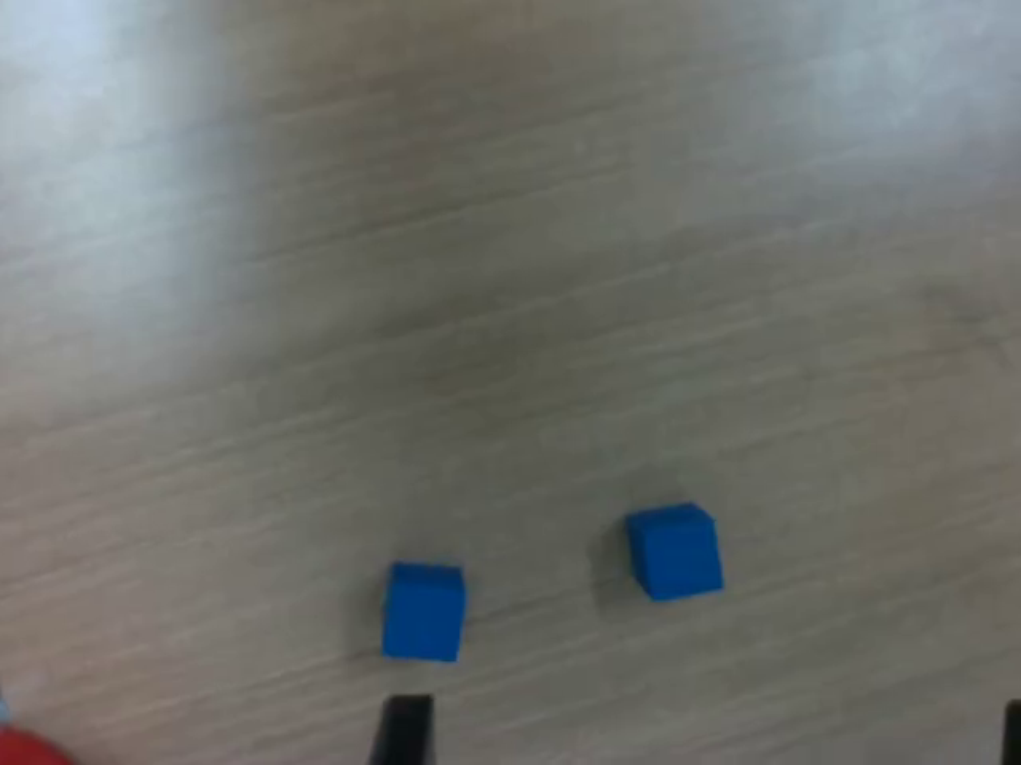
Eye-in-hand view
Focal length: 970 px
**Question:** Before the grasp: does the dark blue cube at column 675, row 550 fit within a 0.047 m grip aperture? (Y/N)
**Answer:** Y

